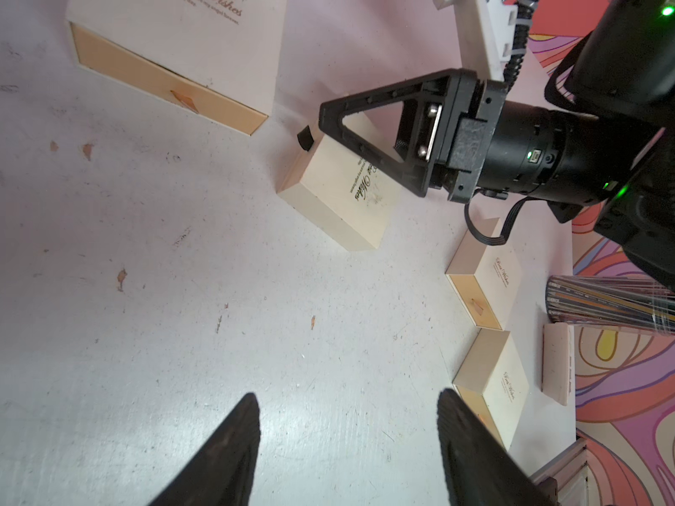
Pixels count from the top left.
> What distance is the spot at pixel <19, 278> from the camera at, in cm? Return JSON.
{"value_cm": 13.2}
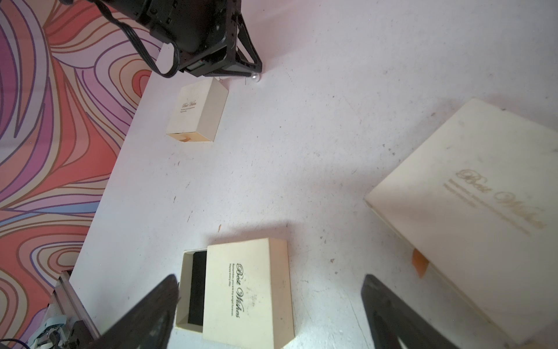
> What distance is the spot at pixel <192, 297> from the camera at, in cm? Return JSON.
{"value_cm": 22.8}
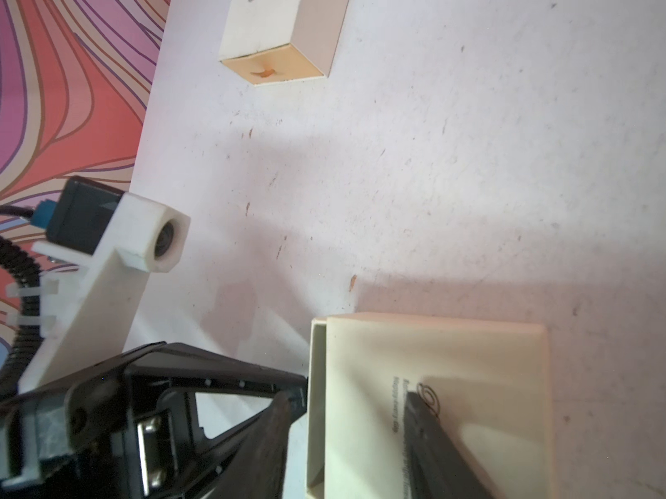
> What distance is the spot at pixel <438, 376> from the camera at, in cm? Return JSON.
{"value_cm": 9.3}
